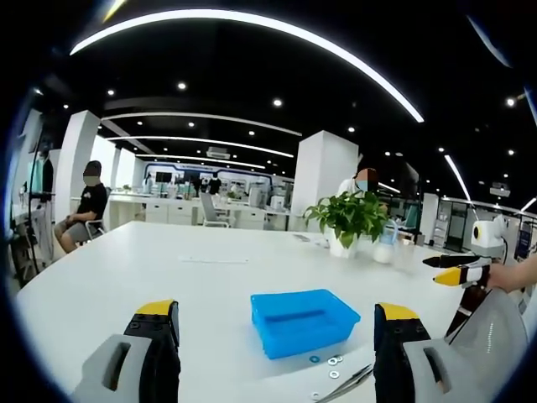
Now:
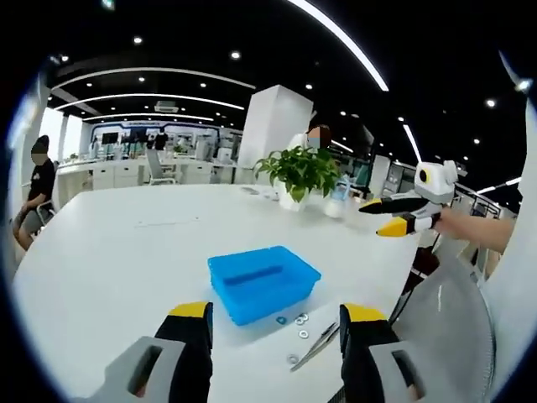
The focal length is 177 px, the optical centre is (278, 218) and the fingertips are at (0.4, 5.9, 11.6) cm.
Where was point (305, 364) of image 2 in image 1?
[329, 402]
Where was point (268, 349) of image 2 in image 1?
[294, 384]
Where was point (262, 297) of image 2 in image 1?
[297, 334]
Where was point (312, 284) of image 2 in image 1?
[351, 326]
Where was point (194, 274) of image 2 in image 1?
[236, 309]
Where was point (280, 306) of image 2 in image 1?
[316, 346]
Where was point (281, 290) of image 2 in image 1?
[319, 331]
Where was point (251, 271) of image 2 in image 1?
[293, 312]
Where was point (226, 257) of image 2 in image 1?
[269, 296]
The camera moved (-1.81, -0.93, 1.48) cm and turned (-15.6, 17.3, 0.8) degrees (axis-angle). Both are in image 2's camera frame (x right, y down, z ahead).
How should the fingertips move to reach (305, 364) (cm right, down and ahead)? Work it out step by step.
Same point in image 1: (329, 402)
Lens distortion: too large to triangulate
Depth by eye ≈ 17.4 cm
Right of the camera ≈ 3.7 cm
Down from the camera ≈ 19.5 cm
Offset = (right, down, depth) − fingertips = (3.7, 19.5, 17.4) − (0.4, 5.9, 11.6) = (3.3, 13.6, 5.8) cm
Between the fingers? no
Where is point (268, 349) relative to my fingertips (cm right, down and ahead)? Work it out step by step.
Same point in image 1: (294, 384)
Lens distortion: too large to triangulate
Depth by eye ≈ 19.3 cm
Right of the camera ≈ -1.3 cm
Down from the camera ≈ 17.9 cm
Offset = (right, down, depth) − fingertips = (-1.3, 17.9, 19.3) − (0.4, 5.9, 11.6) = (-1.7, 12.0, 7.7) cm
Between the fingers? no
